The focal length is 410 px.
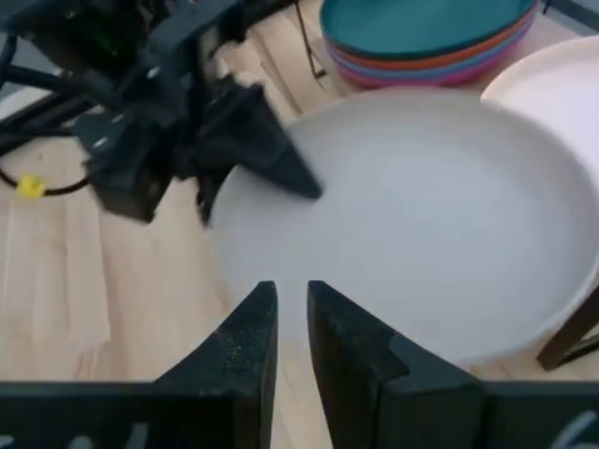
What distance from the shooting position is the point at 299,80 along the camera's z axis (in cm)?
54.0

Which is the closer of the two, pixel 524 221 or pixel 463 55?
pixel 524 221

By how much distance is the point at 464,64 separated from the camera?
0.366 m

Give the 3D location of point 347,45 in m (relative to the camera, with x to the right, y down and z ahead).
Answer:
(0.043, -0.166, 0.384)

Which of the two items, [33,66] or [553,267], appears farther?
[33,66]

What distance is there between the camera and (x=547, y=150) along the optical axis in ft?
0.792

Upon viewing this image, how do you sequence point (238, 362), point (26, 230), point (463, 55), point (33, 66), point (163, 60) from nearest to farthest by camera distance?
1. point (238, 362)
2. point (163, 60)
3. point (463, 55)
4. point (26, 230)
5. point (33, 66)

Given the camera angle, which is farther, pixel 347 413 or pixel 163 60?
pixel 163 60

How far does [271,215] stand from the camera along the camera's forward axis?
9.59 inches

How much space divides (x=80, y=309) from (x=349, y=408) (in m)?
0.428

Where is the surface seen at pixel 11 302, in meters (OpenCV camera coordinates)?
(-0.341, 0.092, 0.449)

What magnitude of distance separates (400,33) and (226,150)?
0.301 meters

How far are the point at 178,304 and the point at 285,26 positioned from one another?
17.84 inches

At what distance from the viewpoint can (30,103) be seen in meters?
0.661

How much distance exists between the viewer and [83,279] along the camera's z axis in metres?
0.442

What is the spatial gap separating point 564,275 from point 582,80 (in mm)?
217

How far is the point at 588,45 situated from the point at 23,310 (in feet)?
1.967

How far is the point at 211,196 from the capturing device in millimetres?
271

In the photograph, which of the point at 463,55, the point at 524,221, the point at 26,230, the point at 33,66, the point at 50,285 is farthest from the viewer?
the point at 33,66

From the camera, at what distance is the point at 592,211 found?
0.702 feet

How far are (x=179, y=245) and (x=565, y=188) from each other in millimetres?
344

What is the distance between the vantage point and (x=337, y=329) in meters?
0.080

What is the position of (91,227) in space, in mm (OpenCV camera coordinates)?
(-260, 3, 485)
